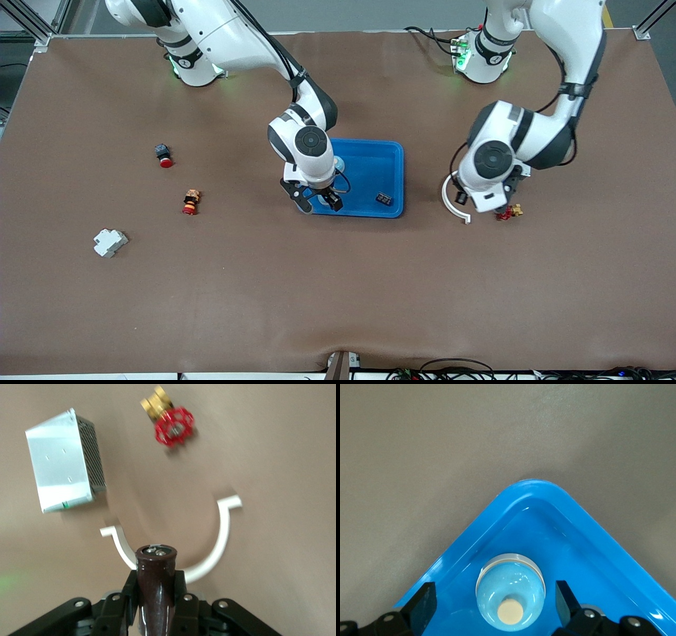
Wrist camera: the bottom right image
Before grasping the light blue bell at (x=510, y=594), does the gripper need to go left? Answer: no
